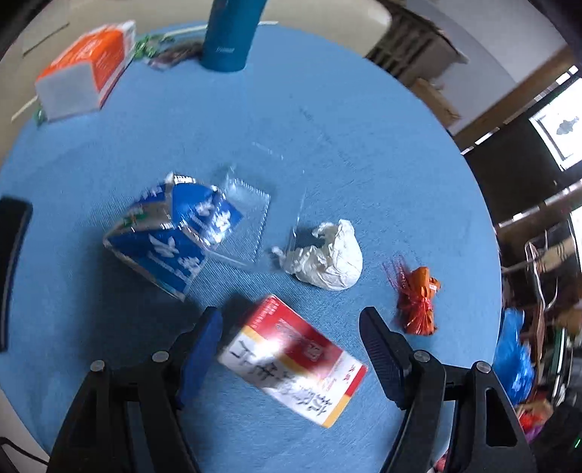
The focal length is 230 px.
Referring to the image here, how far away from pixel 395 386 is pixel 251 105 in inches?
10.87

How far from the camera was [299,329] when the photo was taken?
111 millimetres

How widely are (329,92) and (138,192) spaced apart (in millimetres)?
293

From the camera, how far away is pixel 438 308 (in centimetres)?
22.6

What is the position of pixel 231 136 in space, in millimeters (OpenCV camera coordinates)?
(-58, -99, 208)

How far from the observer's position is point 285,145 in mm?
226

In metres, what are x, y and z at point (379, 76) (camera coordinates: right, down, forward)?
(0.202, -0.371, 0.414)

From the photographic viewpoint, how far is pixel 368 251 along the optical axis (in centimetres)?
21.6

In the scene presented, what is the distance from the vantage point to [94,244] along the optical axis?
13.1 centimetres

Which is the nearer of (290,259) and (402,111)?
(290,259)

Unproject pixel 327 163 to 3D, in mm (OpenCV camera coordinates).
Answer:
(38, -78, 237)

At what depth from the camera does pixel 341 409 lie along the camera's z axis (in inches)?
4.08

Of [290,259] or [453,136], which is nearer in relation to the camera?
[290,259]

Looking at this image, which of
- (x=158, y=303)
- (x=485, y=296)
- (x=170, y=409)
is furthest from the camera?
(x=485, y=296)

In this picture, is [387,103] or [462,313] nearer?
[462,313]

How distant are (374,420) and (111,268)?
0.26 m

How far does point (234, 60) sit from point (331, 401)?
1.176 ft

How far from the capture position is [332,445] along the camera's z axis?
0.14 m

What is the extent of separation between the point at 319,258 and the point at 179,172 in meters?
0.14

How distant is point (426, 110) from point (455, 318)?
492mm

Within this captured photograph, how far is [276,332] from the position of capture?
107 millimetres

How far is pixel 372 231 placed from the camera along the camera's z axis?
0.744ft

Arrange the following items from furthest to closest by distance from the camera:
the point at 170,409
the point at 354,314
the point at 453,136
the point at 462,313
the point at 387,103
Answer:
1. the point at 453,136
2. the point at 387,103
3. the point at 462,313
4. the point at 354,314
5. the point at 170,409
